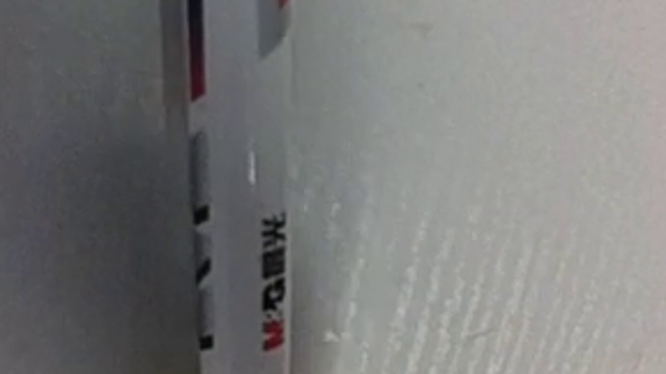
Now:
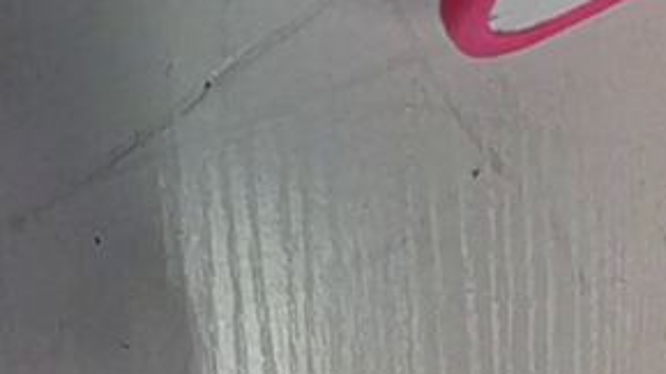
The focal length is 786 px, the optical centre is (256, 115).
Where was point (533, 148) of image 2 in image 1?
out of view
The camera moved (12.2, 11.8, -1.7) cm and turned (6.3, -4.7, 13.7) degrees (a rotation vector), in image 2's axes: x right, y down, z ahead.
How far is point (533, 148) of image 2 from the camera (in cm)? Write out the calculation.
Same point in image 1: out of view, so can't triangulate
Depth: about 15.1 cm
